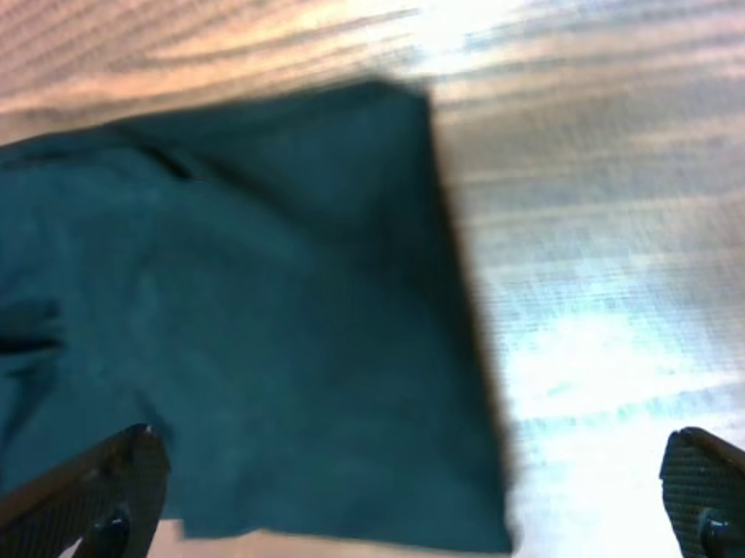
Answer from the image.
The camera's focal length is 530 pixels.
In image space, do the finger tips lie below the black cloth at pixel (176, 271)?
Yes.

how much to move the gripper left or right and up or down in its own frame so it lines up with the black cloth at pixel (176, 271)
Go 107 mm to the left and 32 mm down.

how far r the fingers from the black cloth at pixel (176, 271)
Something like 181 mm.

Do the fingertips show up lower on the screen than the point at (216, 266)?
Yes.

